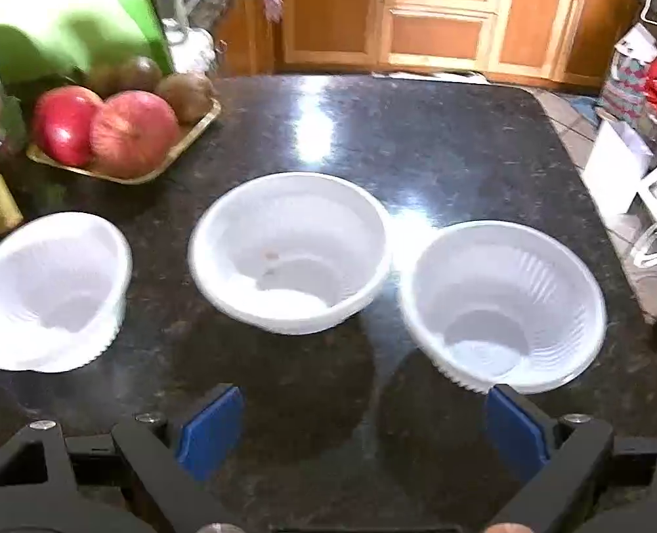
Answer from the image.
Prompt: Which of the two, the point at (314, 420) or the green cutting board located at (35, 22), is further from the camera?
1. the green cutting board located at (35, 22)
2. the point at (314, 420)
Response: 1. the green cutting board located at (35, 22)

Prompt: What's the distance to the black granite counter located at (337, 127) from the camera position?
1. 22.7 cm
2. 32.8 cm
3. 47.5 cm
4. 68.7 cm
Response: 3. 47.5 cm

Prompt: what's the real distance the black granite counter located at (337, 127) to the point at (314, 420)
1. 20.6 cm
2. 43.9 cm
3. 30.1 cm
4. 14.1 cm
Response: 3. 30.1 cm

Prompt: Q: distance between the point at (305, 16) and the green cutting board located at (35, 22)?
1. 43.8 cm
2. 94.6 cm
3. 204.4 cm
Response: 3. 204.4 cm

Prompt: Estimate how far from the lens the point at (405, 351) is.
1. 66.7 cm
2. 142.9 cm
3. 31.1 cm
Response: 3. 31.1 cm

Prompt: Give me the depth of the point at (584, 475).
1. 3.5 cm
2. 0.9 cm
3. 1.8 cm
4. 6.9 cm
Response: 4. 6.9 cm

